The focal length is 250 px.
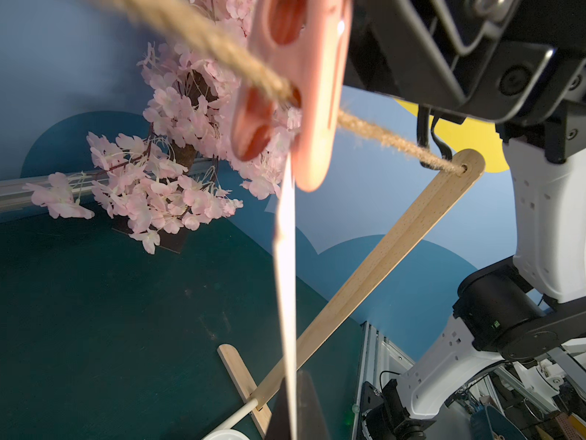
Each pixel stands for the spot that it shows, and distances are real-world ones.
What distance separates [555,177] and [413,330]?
0.66 metres

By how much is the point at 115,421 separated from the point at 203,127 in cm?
39.4

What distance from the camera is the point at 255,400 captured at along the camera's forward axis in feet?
1.30

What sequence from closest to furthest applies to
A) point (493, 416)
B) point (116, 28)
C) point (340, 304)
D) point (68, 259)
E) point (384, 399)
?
point (340, 304) → point (116, 28) → point (68, 259) → point (384, 399) → point (493, 416)

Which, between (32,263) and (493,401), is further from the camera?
(493,401)

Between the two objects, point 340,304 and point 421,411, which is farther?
point 421,411

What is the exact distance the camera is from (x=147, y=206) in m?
0.31

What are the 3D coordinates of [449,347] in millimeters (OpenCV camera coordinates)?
(231, 175, 351)

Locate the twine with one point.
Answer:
(386, 135)

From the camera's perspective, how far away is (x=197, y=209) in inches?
13.99

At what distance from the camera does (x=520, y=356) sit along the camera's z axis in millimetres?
280

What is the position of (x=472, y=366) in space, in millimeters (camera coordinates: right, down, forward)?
(249, 190, 328)

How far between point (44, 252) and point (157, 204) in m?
0.26

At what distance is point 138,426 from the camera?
31.5 centimetres

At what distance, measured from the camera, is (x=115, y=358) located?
1.163 ft

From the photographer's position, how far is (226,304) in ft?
1.71

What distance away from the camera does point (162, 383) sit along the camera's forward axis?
36.3 cm

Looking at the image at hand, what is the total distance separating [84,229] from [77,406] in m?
0.29
